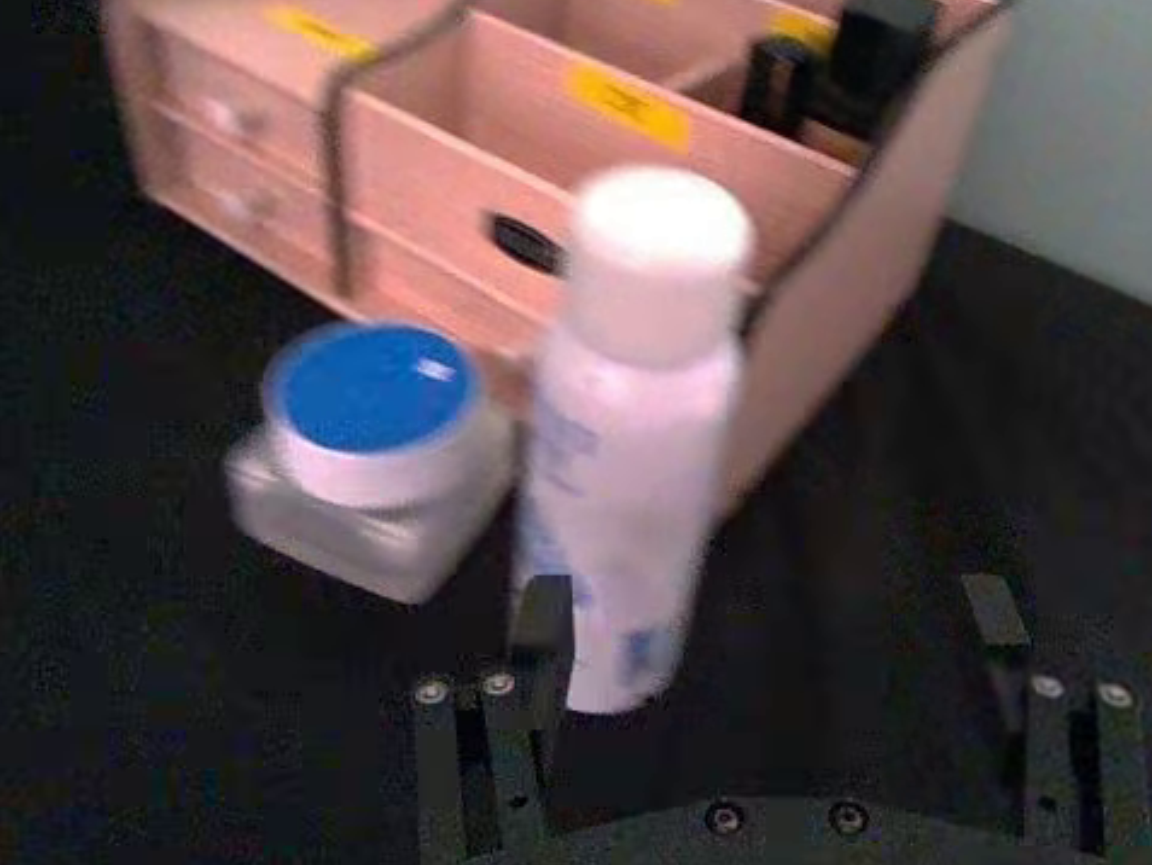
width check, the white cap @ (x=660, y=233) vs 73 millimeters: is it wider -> No.
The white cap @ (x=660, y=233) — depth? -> Looks like 174 millimeters.
